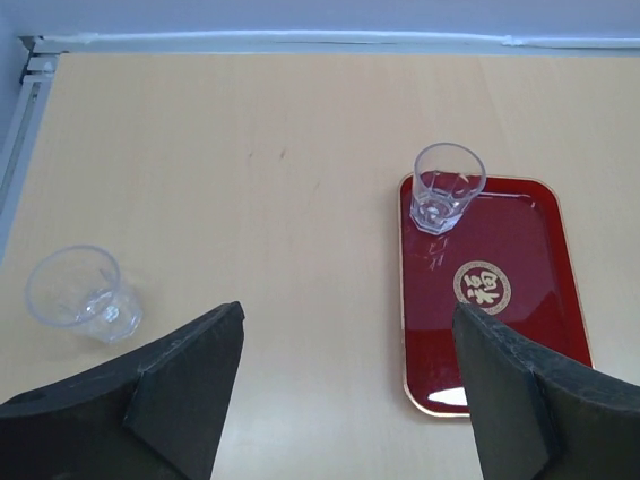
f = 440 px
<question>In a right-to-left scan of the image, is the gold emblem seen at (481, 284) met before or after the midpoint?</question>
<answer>Before.</answer>
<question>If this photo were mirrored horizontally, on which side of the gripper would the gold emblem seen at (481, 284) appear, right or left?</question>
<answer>Left.</answer>
